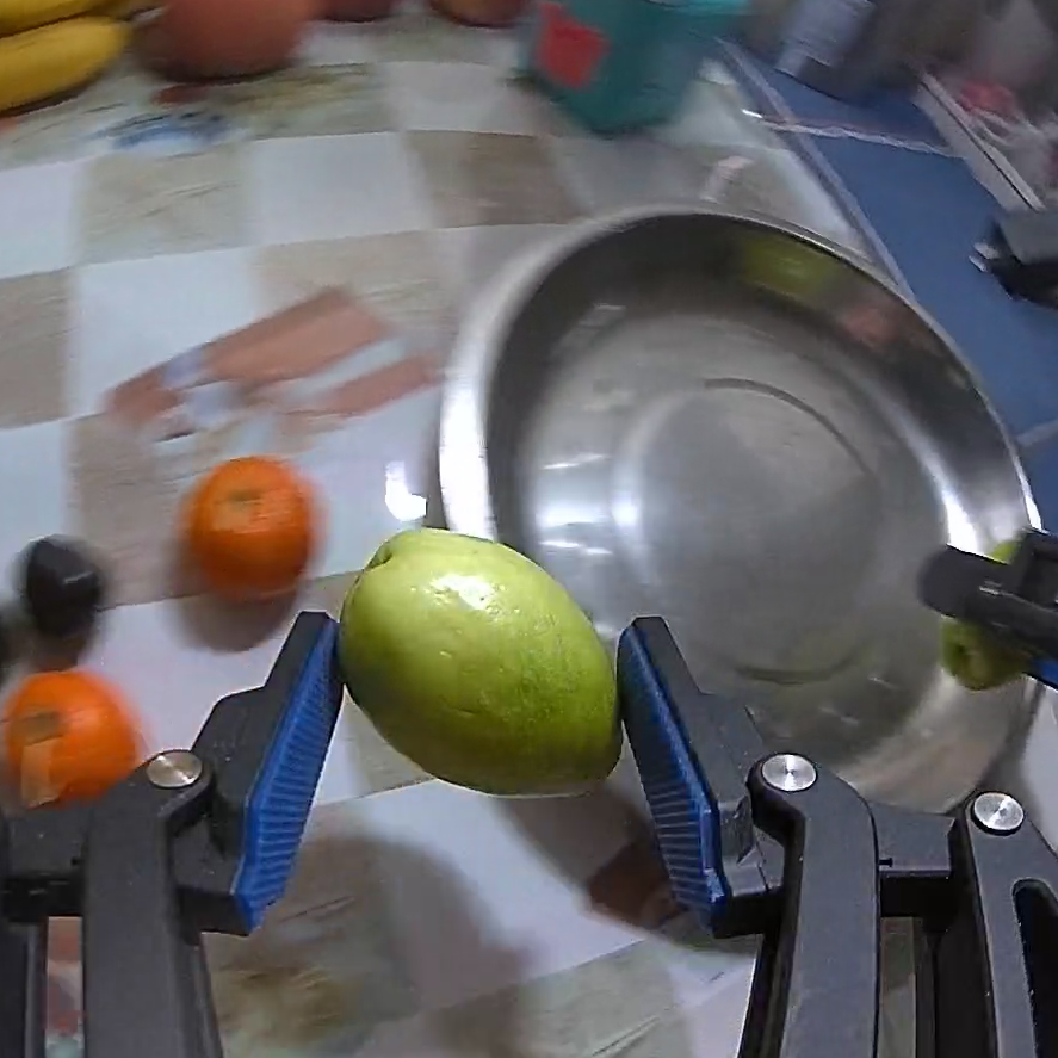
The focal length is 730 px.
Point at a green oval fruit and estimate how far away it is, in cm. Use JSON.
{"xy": [477, 666], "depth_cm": 10.4}
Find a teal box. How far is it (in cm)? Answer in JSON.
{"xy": [626, 39], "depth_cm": 27.8}
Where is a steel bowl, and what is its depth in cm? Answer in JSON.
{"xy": [650, 224], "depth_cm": 25.0}
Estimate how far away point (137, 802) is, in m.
0.067
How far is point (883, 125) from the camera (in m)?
0.418
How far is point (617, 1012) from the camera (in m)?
0.149
